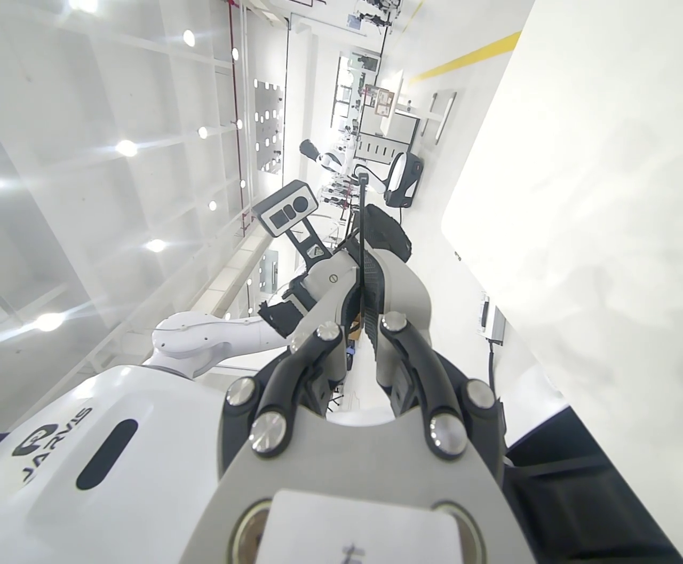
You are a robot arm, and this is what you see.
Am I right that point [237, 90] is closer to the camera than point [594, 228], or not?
no
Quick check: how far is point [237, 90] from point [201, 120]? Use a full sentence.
A straight line from point [237, 90] to point [201, 120] would be 1.84 m long.
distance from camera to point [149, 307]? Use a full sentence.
Looking through the camera, point [149, 307] is about 4.87 m away.
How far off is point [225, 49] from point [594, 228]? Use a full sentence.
Going straight from point [594, 228] to point [225, 49] covers 8.52 m.
